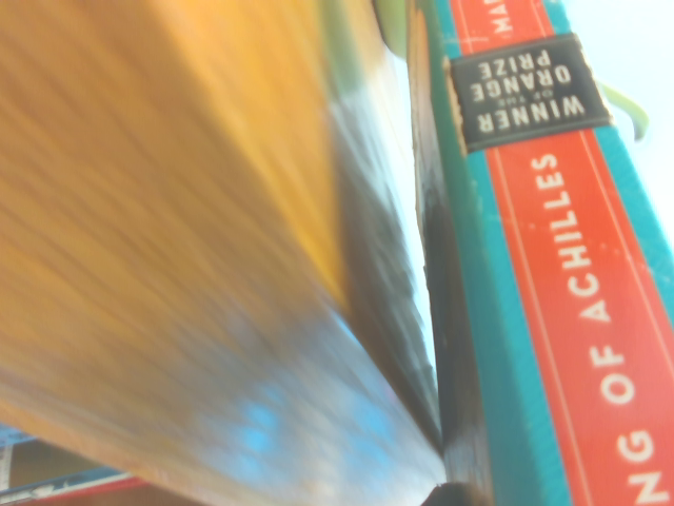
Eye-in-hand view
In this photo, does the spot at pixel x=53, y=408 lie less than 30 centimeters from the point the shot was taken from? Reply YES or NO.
YES
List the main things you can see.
A book, a blurry wooden surface, something red and blue at the lower left, bits of something green at the top
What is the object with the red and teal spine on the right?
A book
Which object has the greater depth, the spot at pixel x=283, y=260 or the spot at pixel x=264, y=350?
Looks like the spot at pixel x=264, y=350.
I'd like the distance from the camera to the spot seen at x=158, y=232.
I'd say 7 centimeters.
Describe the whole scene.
This is a close, tilted view with a blurry, glossy wooden surface filling much of the left side. On the right is a spine in red and teal with white lettering, including the word "ACHILLES" and a dark label about winning the Orange Prize. The background at the upper right is very bright, and part of something red and blue shows at the lower left.
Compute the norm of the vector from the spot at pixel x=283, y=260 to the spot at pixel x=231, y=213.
They're about 1 centimeter apart.
